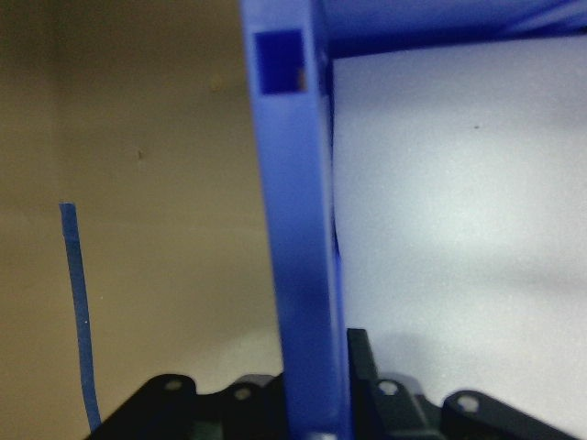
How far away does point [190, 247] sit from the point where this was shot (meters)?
0.257 m

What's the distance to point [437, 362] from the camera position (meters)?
0.244 m

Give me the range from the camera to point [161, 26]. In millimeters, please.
223 mm

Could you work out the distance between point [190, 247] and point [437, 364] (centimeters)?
16.1 cm

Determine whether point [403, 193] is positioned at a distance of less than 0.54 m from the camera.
yes

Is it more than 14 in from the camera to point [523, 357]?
no

